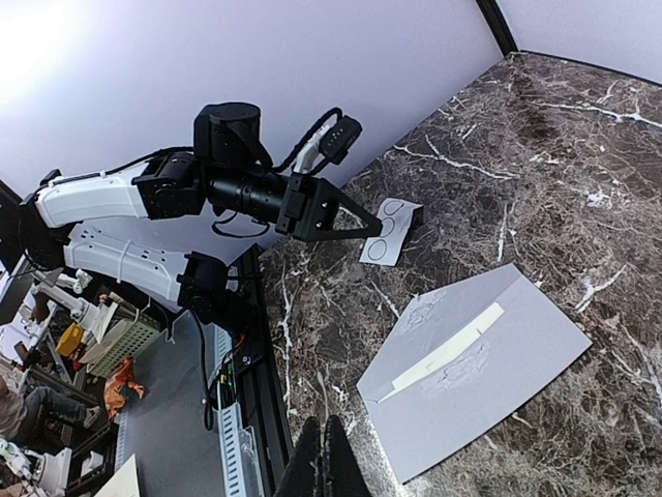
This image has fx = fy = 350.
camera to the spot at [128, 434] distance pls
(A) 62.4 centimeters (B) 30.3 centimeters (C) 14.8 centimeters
(A)
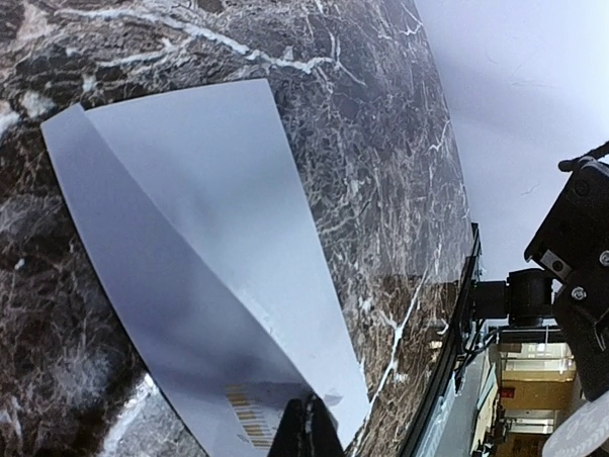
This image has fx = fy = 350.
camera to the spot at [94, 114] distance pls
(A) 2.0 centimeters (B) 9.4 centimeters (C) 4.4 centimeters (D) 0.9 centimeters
(B)
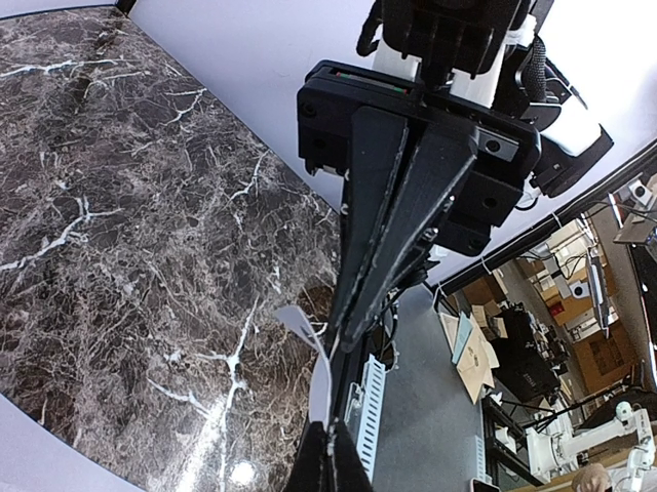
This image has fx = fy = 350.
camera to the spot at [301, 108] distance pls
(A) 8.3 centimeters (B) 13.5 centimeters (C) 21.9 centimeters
(B)
